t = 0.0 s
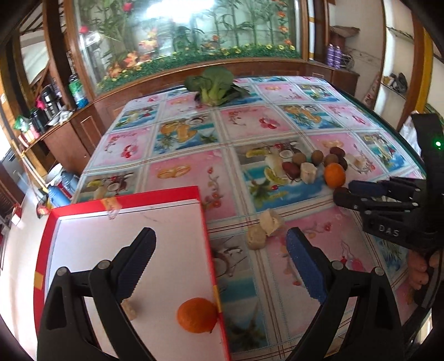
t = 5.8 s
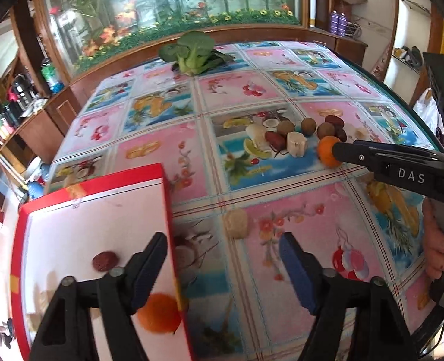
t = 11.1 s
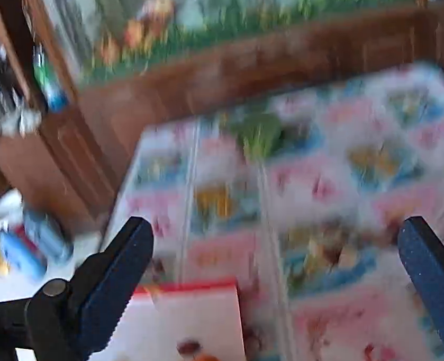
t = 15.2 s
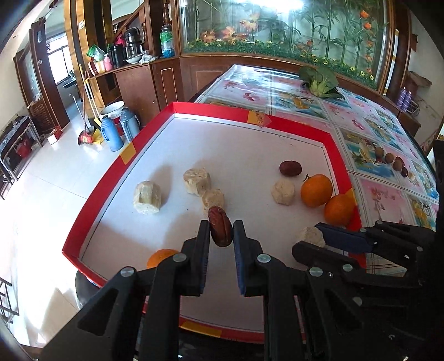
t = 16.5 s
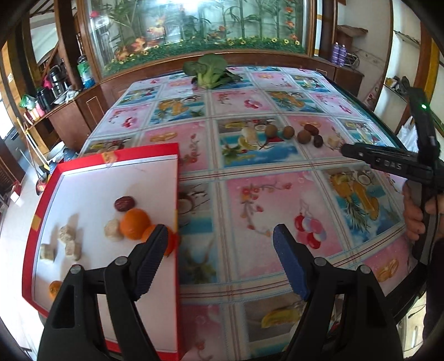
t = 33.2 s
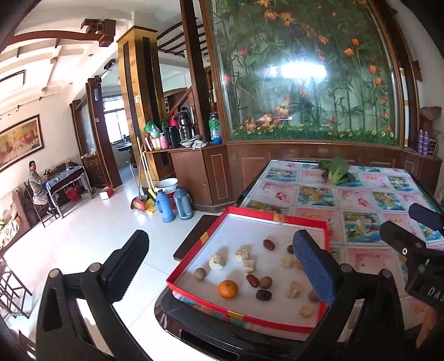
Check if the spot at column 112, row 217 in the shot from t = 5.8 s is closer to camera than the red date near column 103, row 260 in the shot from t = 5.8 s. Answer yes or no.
no

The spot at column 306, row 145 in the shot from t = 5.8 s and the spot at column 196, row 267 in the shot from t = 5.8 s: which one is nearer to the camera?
The spot at column 196, row 267 in the shot from t = 5.8 s is nearer the lens.

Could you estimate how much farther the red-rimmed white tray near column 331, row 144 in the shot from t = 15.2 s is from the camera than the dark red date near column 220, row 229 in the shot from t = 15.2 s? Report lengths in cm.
Close to 8.7cm.

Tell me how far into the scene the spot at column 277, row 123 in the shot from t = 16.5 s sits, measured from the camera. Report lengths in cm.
That's 29.3cm.

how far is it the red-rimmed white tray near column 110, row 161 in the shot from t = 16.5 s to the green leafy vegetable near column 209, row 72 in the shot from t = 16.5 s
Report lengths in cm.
Somewhere around 32.5cm.

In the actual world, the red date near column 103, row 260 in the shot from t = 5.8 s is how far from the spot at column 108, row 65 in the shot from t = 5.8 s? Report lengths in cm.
About 122.8cm apart.

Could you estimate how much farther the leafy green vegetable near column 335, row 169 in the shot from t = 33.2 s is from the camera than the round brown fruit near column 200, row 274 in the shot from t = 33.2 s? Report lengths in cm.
The leafy green vegetable near column 335, row 169 in the shot from t = 33.2 s is 23.5cm farther back.

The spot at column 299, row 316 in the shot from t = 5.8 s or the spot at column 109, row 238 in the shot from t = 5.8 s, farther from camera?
The spot at column 109, row 238 in the shot from t = 5.8 s.

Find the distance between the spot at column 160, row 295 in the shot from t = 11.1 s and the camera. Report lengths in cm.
I'd estimate 43.0cm.

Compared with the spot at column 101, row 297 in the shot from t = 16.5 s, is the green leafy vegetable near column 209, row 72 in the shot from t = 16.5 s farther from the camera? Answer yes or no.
yes

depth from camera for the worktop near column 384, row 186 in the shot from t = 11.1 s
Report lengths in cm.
Its depth is about 48.2cm.

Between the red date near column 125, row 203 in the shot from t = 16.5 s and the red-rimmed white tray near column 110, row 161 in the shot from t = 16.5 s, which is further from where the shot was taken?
The red-rimmed white tray is more distant.

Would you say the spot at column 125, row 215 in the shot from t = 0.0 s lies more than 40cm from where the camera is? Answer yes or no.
no

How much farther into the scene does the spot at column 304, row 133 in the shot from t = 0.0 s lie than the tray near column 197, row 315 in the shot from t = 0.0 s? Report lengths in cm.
It's 18.1cm deeper.

